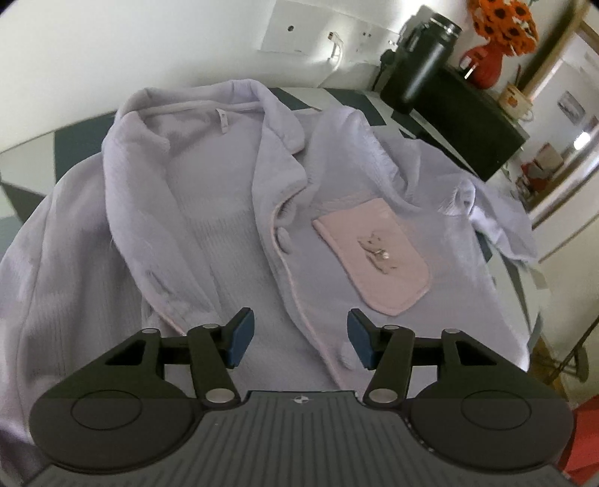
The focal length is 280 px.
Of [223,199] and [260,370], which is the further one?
[223,199]

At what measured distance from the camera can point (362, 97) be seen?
47.6 centimetres

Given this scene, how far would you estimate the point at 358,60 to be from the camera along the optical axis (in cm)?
42.4

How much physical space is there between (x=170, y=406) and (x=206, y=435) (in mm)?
13

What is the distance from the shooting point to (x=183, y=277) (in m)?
0.152

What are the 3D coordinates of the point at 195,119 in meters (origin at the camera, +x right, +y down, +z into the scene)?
(-0.112, -0.139, 0.255)

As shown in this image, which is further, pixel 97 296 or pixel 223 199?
pixel 223 199

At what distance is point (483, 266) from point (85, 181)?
434 mm

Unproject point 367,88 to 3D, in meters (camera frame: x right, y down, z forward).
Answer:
(0.135, -0.341, 0.503)

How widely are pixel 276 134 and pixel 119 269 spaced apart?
200 mm

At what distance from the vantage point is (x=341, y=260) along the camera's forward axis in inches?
9.49

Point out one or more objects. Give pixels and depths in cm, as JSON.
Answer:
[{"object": "tabletop", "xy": [75, 146], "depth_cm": 22.4}]

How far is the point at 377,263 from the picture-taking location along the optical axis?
0.251 metres

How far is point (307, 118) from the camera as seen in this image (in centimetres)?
32.0

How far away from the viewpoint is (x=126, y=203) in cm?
14.8

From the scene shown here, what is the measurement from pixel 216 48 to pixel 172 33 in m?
0.068

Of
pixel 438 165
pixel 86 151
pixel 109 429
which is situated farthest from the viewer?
pixel 438 165

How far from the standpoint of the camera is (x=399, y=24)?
373mm
